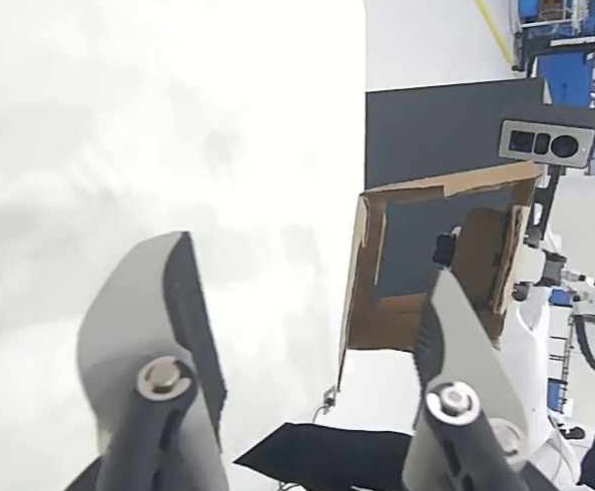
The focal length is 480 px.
- distance from camera to the carton near (392,281): 134.3 centimeters
- the point at (255,436) depth: 56.4 centimeters
- the point at (521,62)-the point at (257,207) closer to camera: The point at (257,207)
- camera-to-point at (170,459) distance: 7.9 centimeters
